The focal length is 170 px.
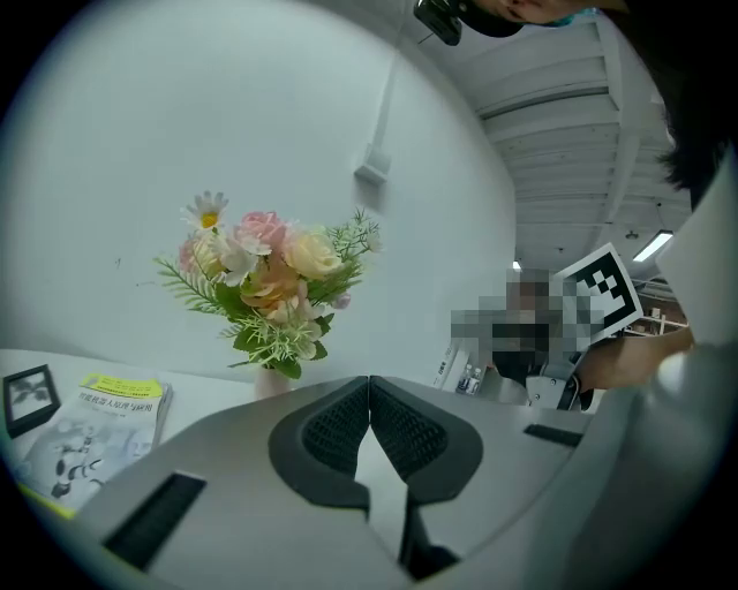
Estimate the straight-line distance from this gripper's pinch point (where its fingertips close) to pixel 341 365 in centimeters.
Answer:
41.1

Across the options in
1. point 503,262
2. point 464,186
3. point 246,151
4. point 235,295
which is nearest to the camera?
point 235,295

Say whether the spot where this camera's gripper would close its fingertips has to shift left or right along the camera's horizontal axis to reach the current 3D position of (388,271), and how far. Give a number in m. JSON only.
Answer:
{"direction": "right", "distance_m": 0.052}

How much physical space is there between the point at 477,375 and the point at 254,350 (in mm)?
1360

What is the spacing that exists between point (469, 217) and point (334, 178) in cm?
79.4

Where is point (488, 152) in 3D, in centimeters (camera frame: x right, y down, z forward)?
(96.5, -114.4, 100.4)

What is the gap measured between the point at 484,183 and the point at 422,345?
3.833 ft

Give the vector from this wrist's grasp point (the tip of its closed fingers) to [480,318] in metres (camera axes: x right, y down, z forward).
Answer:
(0.112, -0.027, 0.058)

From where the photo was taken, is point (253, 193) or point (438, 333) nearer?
point (253, 193)

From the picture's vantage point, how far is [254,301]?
0.117 metres

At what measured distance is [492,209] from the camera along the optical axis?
3.529ft

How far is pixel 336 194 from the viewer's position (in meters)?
0.396

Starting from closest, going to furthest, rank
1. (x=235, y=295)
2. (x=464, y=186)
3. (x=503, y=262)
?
(x=235, y=295) < (x=464, y=186) < (x=503, y=262)

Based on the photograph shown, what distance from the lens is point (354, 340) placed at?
0.494 m

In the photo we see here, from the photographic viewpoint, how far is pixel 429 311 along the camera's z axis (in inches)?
27.57

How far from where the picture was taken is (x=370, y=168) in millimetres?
393

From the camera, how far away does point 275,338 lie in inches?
4.60

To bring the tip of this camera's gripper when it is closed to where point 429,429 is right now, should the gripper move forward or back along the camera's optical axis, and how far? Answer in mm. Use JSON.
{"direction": "back", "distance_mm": 55}

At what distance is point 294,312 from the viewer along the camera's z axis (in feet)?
0.406

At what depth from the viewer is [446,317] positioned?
800 mm

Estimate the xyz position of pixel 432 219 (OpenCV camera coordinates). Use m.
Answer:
(0.255, -0.296, 0.634)

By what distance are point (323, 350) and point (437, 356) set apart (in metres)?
0.794

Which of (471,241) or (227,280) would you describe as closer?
(227,280)

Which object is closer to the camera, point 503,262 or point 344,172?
point 344,172

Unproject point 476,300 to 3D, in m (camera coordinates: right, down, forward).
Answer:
(0.704, 0.038, 1.027)

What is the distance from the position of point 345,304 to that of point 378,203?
0.341 metres

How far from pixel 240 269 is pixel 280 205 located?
0.316 metres
